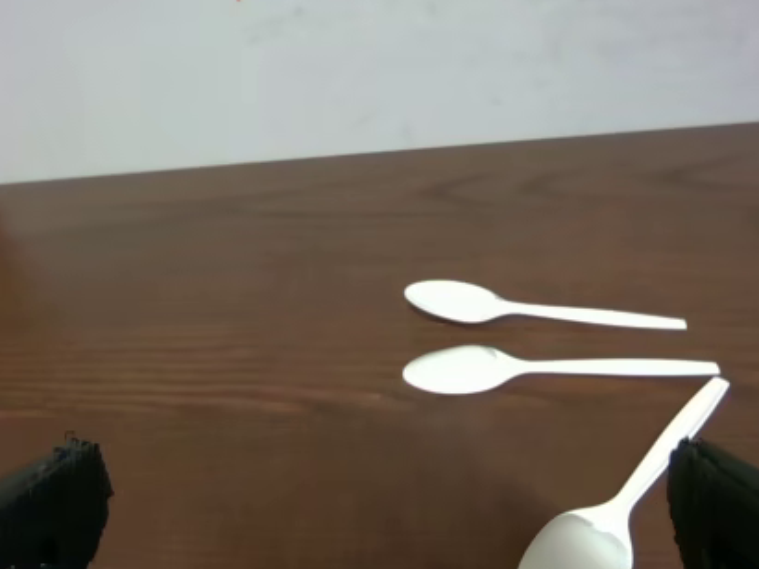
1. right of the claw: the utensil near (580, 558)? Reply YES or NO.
YES
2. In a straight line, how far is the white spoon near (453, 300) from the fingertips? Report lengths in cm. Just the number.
29.3
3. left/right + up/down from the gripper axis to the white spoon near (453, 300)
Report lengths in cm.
4.6 right, 11.9 down
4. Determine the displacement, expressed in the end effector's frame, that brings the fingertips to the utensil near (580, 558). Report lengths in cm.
8.1 right, 14.1 down, 9.3 forward
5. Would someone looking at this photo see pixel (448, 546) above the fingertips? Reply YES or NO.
NO
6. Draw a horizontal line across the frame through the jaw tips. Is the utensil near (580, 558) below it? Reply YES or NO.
YES
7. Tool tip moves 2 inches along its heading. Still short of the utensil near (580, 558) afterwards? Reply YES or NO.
YES
